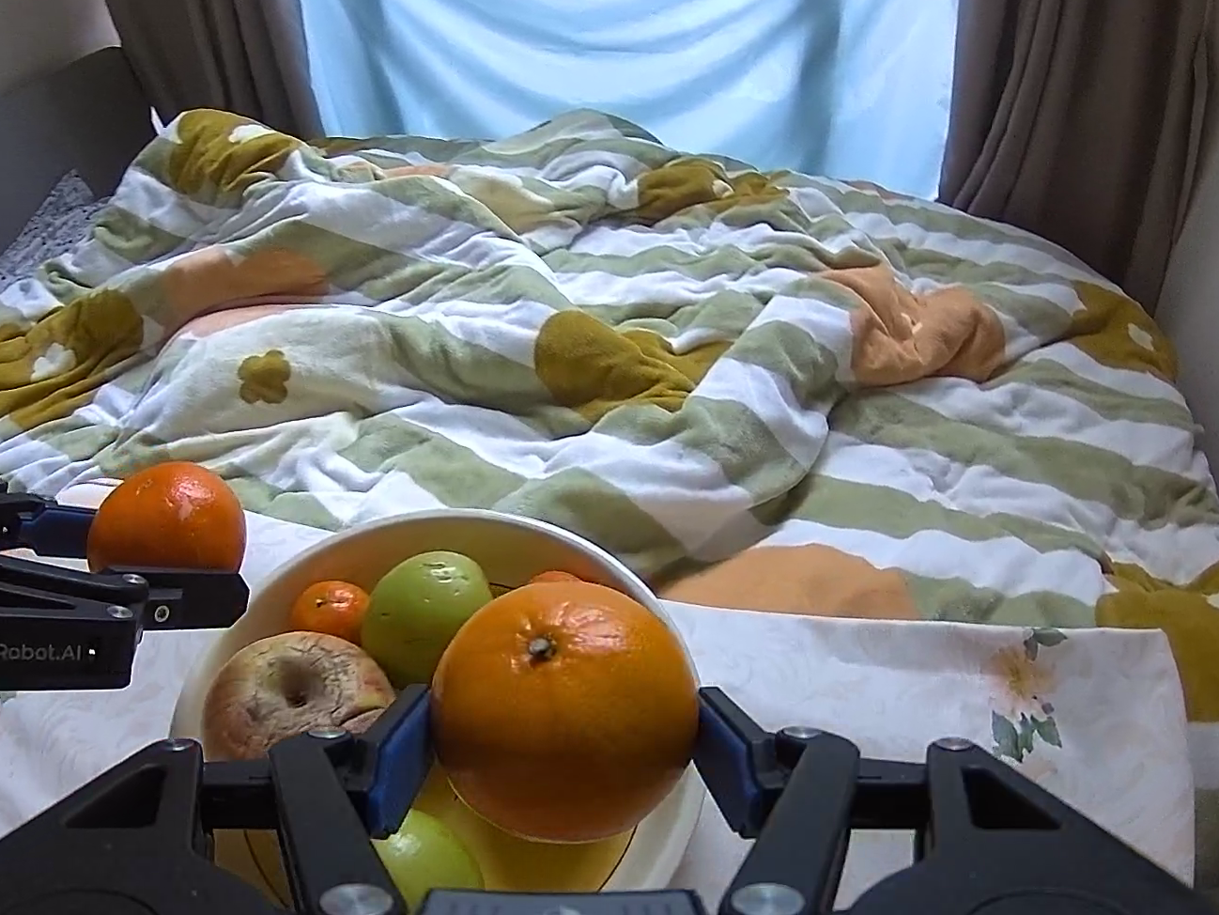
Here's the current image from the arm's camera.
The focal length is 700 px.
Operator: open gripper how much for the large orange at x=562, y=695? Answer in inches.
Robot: 2
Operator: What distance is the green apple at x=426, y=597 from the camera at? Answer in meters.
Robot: 0.24
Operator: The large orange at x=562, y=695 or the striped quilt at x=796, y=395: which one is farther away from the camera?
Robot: striped quilt
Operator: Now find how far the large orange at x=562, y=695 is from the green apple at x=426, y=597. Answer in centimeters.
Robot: 13
